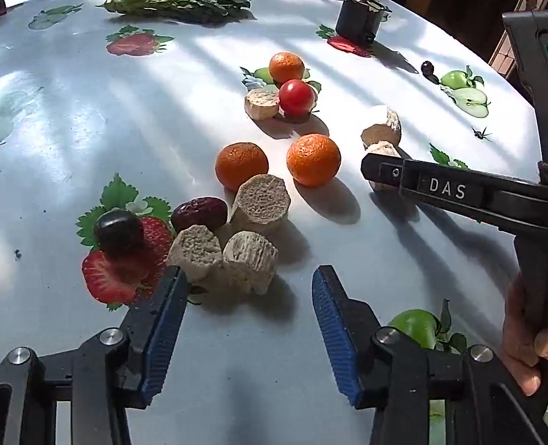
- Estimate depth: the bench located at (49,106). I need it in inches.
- 8.4 inches
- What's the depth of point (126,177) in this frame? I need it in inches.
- 7.5 inches
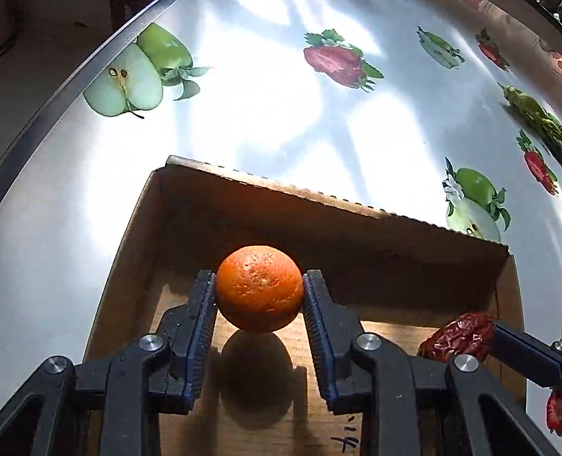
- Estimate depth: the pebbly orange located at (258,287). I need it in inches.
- 4.2 inches
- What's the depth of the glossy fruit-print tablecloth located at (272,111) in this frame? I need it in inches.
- 8.2 inches
